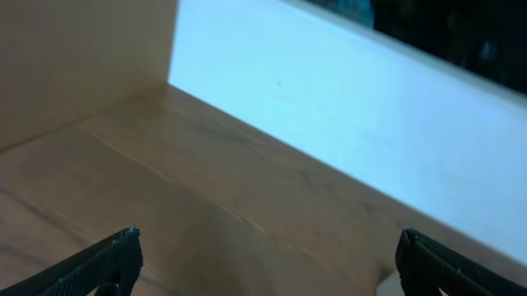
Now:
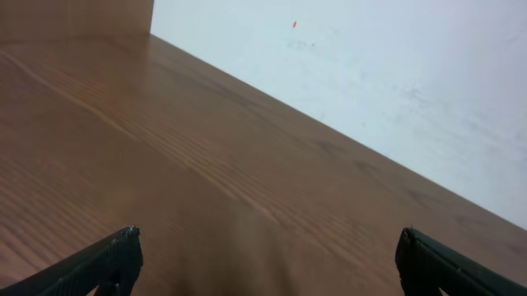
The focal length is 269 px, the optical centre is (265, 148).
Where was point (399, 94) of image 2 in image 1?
[356, 134]
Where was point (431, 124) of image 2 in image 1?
[379, 155]
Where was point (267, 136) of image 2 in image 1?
[261, 171]
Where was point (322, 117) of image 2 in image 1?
[303, 148]
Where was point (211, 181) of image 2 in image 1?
[226, 210]
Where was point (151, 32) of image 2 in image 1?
[169, 82]
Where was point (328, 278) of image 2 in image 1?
[298, 267]
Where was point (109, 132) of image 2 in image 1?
[160, 182]
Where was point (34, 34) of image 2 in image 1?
[96, 106]
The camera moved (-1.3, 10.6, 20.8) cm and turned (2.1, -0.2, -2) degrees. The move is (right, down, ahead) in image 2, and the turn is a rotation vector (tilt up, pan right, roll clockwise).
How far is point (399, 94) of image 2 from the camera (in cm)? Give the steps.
Same point in image 1: (356, 134)
Lens distortion: small
Without the rotation = (356, 134) rotated by (-2.1, 0.2, 2) degrees = (357, 147)
Disparity in y = 147 - 94 = 53 px
Pixels from centre = 147 - 148 = -1 px
Depth = (focal length * move down - pixels from centre * move ahead) / disparity = (269 * 10.6 - (-1) * 20.8) / 53 = (2851.4 - (-20.8)) / 53 = 2872.2 / 53 = 54.2 cm
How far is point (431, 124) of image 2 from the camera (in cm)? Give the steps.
Same point in image 1: (379, 155)
Lens distortion: small
Without the rotation = (379, 155) rotated by (-2.1, 0.2, 2) degrees = (380, 169)
Disparity in x = 380 - 431 = -51 px
Pixels from centre = 380 - 265 = 115 px
Depth = (focal length * move right - pixels from centre * move ahead) / disparity = (269 * (-1.3) - 115 * 20.8) / (-51) = (-349.7 - 2392) / (-51) = -2741.7 / (-51) = 53.8 cm
